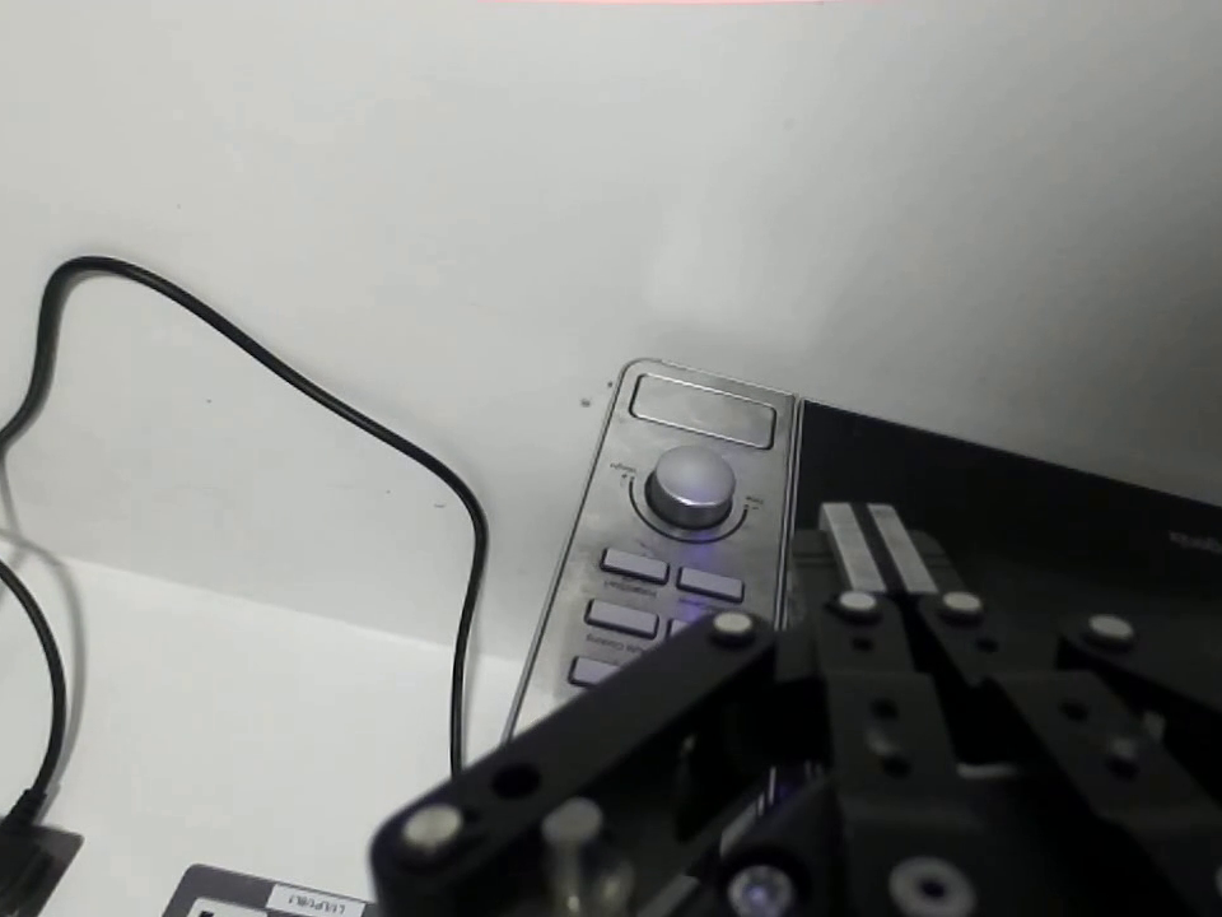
Before I do anything, I need to know how wide the round knob is. Report lengths in m. No need to be exact. Tell me briefly.
Answer: Something like 0.03 m.
